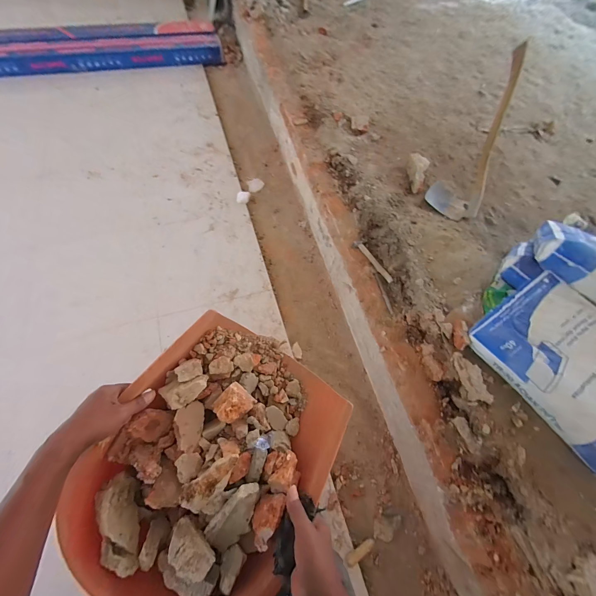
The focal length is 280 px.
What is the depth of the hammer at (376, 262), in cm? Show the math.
Edges: (356, 242), (391, 282)
Actual size across the line of sight ≈ 26.2 cm
Apparent size = sqrt((391 - 356)^2 + (282 - 242)^2) = 53 px
Distance from the camera = focal length * actual size / apparent size = 280 * 26.2 / 53 = 138.4 cm
